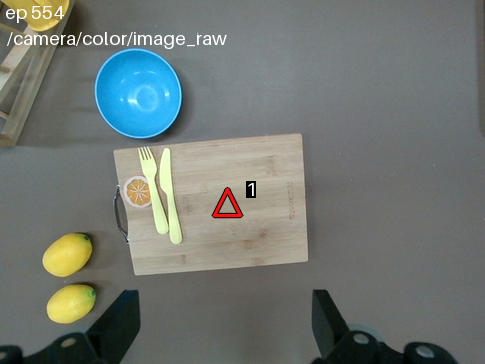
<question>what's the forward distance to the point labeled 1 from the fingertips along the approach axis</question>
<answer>0.365 m</answer>
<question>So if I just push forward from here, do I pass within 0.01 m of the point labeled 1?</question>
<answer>No</answer>
